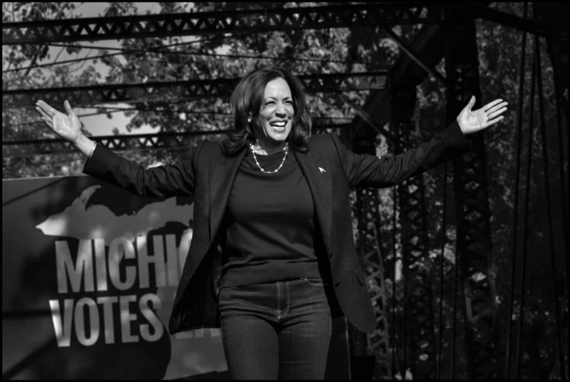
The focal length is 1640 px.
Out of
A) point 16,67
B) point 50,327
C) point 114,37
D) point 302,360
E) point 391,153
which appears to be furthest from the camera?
point 391,153

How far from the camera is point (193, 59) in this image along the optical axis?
4011 cm

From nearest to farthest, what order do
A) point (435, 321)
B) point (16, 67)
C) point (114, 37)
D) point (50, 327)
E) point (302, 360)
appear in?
1. point (302, 360)
2. point (50, 327)
3. point (114, 37)
4. point (16, 67)
5. point (435, 321)

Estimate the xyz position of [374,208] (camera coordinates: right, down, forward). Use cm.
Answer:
(252, 49, 4614)

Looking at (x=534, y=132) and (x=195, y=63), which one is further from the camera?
(x=534, y=132)

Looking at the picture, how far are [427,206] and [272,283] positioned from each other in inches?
1970

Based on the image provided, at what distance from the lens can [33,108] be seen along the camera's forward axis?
1587 inches

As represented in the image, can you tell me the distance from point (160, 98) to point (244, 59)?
577 centimetres

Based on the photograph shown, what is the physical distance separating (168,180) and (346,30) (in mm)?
27789

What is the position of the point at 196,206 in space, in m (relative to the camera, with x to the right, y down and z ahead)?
(-0.40, 0.07, 7.32)

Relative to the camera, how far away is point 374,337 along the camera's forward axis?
4758 cm

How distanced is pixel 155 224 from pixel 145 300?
1.00 metres

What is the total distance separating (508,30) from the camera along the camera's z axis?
169ft

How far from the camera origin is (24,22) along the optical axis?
2486cm

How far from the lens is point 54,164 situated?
56987 millimetres

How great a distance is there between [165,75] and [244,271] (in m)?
34.2

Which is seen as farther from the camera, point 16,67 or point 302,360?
point 16,67

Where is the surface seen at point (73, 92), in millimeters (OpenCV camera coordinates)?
(-4646, -2154, 35965)

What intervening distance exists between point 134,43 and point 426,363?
9.86 metres

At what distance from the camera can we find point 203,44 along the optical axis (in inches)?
1441

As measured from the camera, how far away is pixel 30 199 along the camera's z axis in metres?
19.9

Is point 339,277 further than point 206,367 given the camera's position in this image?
No

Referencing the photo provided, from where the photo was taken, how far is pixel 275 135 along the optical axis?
7301 millimetres
